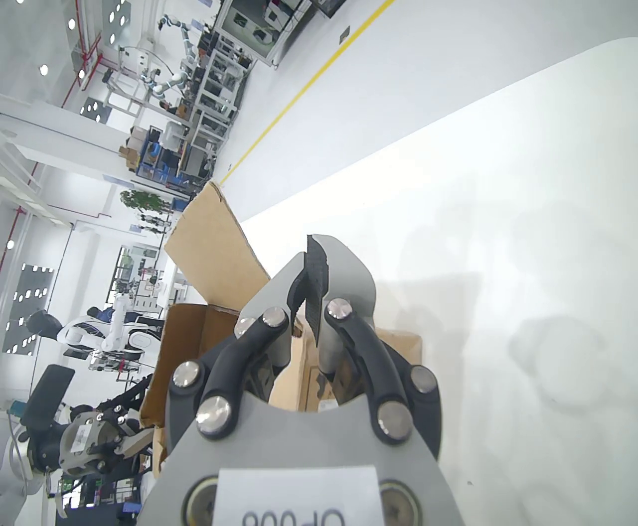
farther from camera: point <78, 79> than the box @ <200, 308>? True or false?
True
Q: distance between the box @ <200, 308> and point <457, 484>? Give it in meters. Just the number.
0.407
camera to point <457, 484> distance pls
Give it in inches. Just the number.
7.7
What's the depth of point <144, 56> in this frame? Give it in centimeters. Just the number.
456.0
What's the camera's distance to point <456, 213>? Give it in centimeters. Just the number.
25.6
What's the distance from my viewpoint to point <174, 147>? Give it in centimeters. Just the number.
471.4
